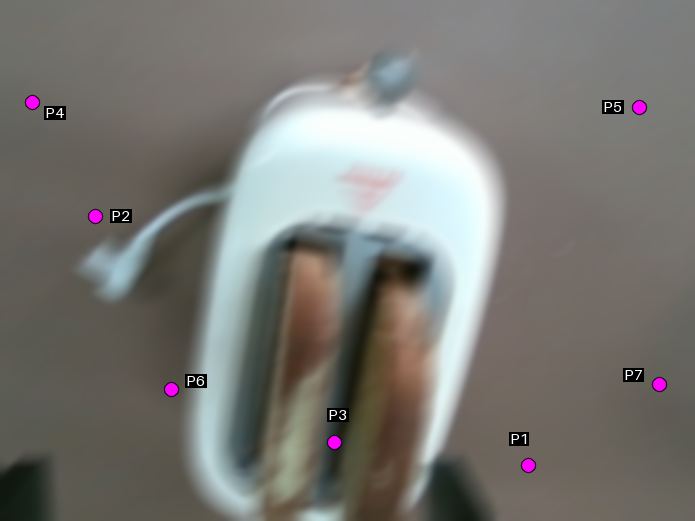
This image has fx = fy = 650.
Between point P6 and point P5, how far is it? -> 38.9 centimeters
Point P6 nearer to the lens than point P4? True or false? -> false
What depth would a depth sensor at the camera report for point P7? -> 51.0 centimeters
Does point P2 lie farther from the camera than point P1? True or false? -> false
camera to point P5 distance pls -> 44.3 centimeters
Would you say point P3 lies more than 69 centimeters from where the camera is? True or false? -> false
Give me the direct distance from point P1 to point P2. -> 38.3 centimeters
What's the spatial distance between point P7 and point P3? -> 30.0 centimeters
